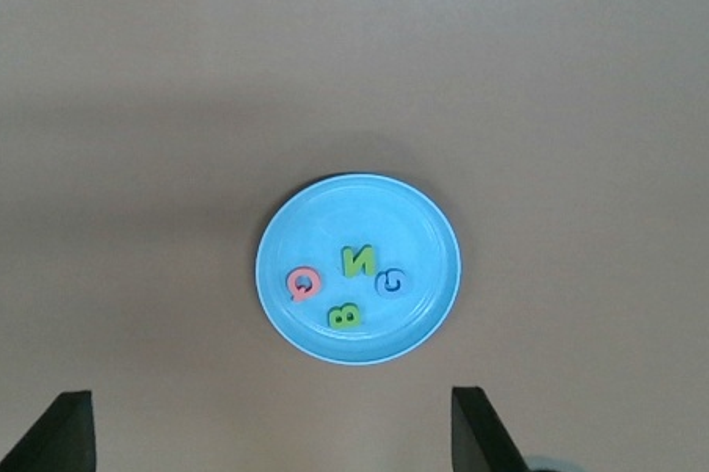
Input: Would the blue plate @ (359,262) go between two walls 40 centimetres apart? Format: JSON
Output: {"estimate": true}
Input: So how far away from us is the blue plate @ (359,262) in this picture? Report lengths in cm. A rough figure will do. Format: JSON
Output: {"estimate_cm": 60}
